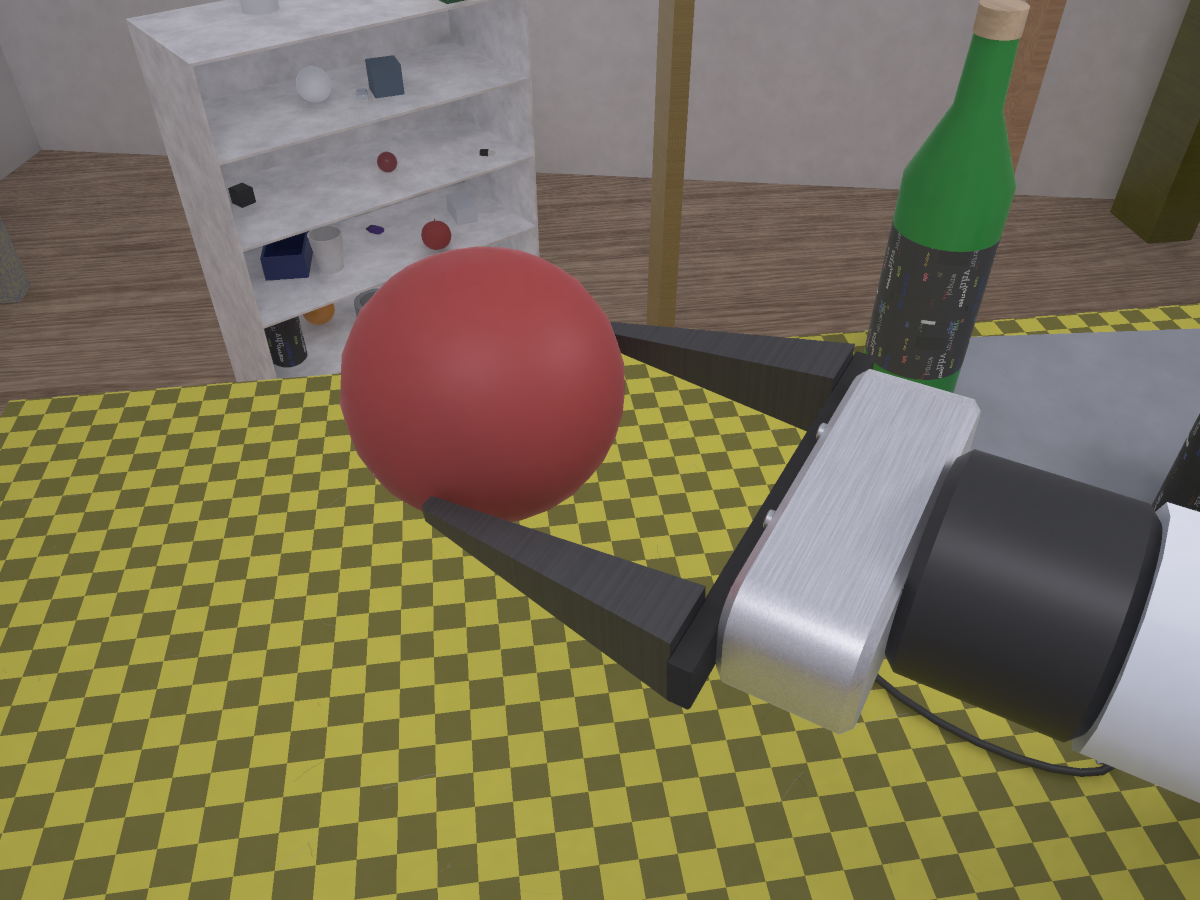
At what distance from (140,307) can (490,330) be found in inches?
105.04

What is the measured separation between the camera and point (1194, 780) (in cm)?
19.0

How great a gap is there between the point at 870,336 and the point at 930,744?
0.333m

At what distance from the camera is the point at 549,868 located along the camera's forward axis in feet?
1.590

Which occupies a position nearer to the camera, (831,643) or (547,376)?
(831,643)

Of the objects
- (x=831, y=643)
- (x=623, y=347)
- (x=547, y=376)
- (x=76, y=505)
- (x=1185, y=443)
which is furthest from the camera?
(x=76, y=505)

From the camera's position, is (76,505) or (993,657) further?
(76,505)

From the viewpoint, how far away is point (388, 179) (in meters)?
2.011

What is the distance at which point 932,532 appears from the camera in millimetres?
205

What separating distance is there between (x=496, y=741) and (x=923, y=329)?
1.395 feet

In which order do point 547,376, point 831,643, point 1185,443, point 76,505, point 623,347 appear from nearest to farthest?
point 831,643 < point 547,376 < point 623,347 < point 1185,443 < point 76,505

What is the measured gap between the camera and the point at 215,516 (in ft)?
2.221

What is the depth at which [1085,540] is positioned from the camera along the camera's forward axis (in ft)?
0.642

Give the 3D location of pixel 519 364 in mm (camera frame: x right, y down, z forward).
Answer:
(-20, -21, 239)

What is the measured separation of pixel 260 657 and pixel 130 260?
257.5 centimetres

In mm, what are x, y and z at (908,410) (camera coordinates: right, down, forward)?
(79, -10, 243)

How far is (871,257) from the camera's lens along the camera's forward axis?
2.800 meters

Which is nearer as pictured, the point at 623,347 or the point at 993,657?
the point at 993,657

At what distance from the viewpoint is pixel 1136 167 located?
287.9 cm

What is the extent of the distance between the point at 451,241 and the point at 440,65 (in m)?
0.371

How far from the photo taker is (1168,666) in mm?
184

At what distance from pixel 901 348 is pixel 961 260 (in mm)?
83

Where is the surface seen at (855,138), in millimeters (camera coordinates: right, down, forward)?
(818, -997, 3050)
